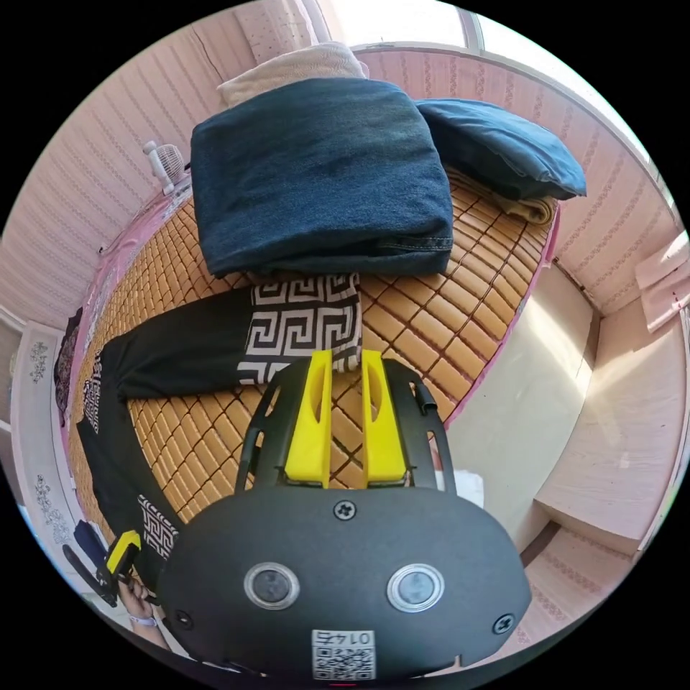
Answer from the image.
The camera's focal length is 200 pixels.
Depth estimate for the point at [284, 512], please.
[A] 0.020 meters
[B] 0.042 meters
[C] 0.087 meters
B

How far would I have to move to get from the point at [210, 456] to the point at [381, 339] in a straight line?
[A] 0.115 meters
[B] 0.201 meters
B

I'm trying to figure out if the point at [215, 247] or the point at [246, 277] is closer to the camera. Which?
[A] the point at [215, 247]
[B] the point at [246, 277]
A

Depth to the point at [210, 456], please.
[A] 0.298 meters
[B] 0.160 meters
B

Calculate the distance from the point at [284, 512] to the point at [246, 277].
[A] 0.239 meters
[B] 0.947 meters
[C] 1.885 meters
[D] 0.476 meters
A

camera to the point at [415, 182] distance pls
[A] 0.137 meters
[B] 0.089 meters
A

Give me the direct distance from the point at [413, 235] to the point at [215, 247].
[A] 0.184 meters
[B] 0.122 meters
A

From this vantage point, how far off is the point at [381, 339]?
[A] 0.164 meters
[B] 0.245 meters
A

